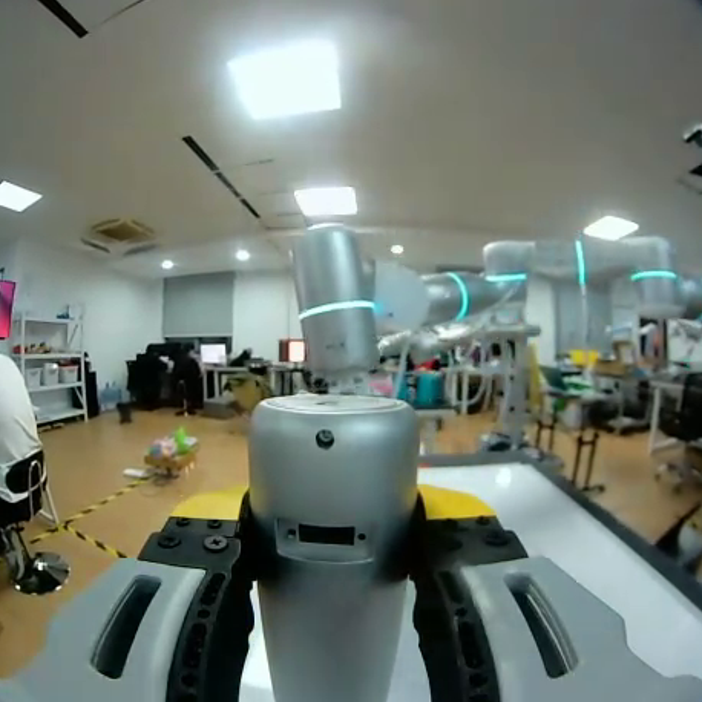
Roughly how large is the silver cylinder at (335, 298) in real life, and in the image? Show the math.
Physical span ~ 18.8 cm
Edges: (326, 228), (346, 375)
Span in the image = sqrt((346 - 326)**2 + (375 - 228)**2) = 148 px
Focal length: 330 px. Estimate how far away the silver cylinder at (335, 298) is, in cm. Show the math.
Distance = focal length * physical span / span in the image = 330 * 18.8 / 148 = 41.9 cm
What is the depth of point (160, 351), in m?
5.01
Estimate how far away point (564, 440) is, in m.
2.83
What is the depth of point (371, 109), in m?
1.74
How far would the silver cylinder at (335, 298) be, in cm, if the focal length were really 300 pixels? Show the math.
Distance = focal length * physical span / span in the image = 300 * 18.8 / 148 = 38.1 cm
